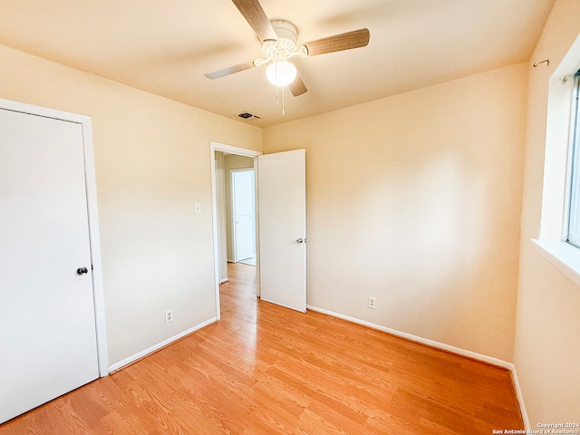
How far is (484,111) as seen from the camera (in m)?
1.83

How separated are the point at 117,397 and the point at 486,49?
11.5 feet

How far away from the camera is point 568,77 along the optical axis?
1.22 meters

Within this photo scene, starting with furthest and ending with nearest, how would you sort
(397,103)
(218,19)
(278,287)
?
(278,287), (397,103), (218,19)

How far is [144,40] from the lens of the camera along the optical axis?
1.41 meters

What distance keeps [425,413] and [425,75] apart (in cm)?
244

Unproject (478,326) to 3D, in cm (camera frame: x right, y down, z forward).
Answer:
(159, 92, 195)

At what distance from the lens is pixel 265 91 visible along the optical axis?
210 centimetres

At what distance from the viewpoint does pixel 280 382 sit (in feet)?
5.79

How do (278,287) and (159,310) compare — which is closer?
(159,310)

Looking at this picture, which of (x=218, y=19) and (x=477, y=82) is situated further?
(x=477, y=82)

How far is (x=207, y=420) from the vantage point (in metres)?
1.47

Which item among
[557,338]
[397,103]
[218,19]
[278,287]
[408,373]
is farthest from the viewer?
[278,287]

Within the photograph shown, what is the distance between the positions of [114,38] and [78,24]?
163 millimetres

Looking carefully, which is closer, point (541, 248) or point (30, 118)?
point (541, 248)

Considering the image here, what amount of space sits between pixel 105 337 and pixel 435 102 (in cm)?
340

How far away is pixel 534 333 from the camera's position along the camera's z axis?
1354 mm

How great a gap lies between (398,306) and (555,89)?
1958 mm

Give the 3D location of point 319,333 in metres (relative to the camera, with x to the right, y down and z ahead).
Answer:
(0.31, 1.22, 2.44)

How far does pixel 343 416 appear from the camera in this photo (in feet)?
4.85

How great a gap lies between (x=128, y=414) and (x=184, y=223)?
152 centimetres

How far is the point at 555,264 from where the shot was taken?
0.99m

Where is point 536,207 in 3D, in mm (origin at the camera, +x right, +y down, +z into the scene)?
(1493, -58, 1402)
